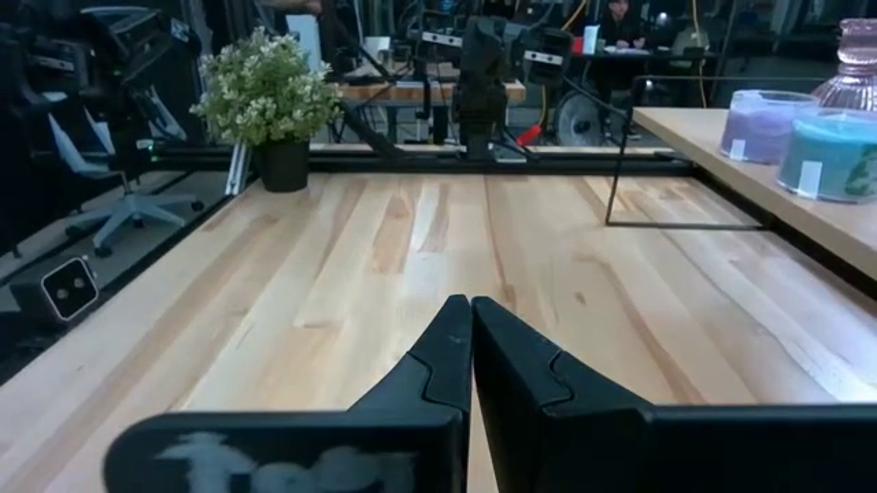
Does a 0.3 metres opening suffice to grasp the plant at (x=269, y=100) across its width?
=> yes
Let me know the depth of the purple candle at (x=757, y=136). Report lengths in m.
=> 0.305 metres
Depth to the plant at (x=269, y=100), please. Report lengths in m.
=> 0.569 metres
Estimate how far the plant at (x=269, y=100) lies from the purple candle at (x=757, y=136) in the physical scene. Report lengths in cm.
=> 52.0 centimetres
